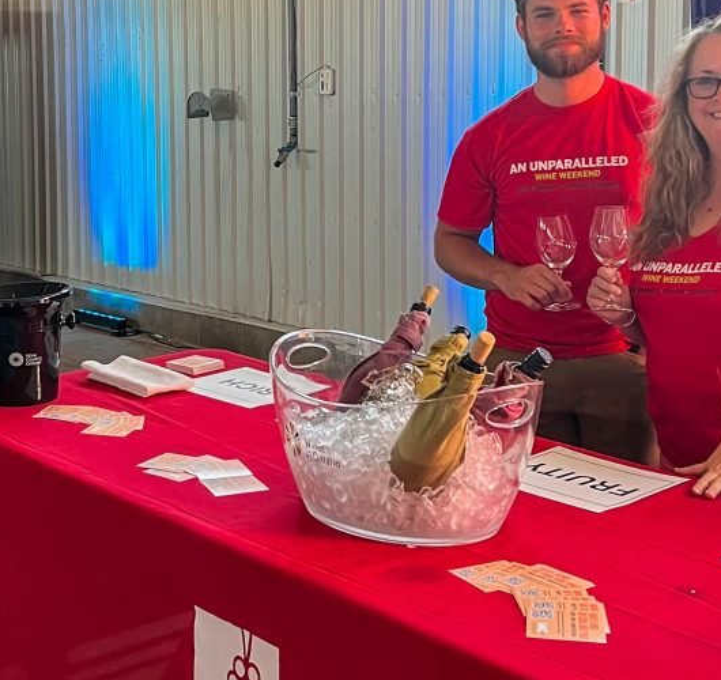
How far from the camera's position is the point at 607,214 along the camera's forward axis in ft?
8.92

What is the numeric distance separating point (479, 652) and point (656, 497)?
740 millimetres

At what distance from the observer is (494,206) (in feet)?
11.7

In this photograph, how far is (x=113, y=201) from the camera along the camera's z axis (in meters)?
8.98

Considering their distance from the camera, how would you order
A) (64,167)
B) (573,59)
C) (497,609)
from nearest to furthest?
(497,609)
(573,59)
(64,167)

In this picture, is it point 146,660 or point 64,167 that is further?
point 64,167

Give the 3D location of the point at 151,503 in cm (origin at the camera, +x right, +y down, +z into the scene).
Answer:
(-33, 26, 211)

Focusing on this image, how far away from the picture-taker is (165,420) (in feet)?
8.78

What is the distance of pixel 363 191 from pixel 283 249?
0.78m

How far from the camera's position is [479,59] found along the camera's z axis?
248 inches

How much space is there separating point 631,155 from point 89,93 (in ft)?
20.6

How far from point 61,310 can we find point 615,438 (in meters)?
1.42

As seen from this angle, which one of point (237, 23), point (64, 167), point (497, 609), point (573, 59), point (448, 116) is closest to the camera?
point (497, 609)

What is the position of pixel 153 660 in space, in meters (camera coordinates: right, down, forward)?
(-0.33, 0.51, 2.11)

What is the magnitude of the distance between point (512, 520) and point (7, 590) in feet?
3.24

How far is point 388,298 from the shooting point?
22.6 ft

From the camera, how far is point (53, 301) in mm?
2688

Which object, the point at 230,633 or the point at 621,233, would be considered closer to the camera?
the point at 230,633

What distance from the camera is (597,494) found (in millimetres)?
2235

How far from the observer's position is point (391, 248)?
22.4 feet

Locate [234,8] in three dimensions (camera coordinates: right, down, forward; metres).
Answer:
(-0.71, -1.85, 7.64)

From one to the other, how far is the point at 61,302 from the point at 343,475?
1002 mm

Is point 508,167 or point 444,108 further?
point 444,108
